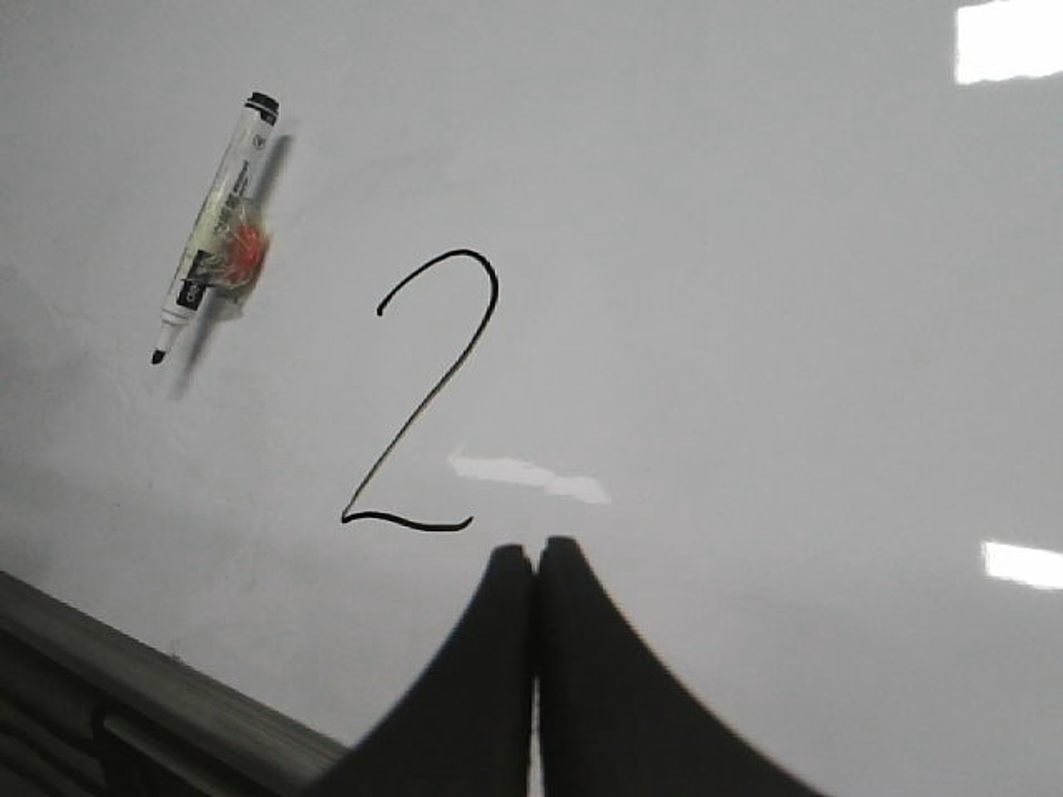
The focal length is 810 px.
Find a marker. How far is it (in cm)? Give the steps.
Pixel: (256, 120)
Endpoints: (159, 363), (266, 94)
Span in pixels = sqrt((266 - 159)^2 + (363 - 94)^2) = 289 px
Physical span: about 14.1 cm
Distance from the camera = focal length * physical span / span in pixels = 810 * 14.1 / 289 = 39.5 cm
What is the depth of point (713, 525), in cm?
25.0
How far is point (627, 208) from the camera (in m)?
0.29
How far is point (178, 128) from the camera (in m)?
0.47
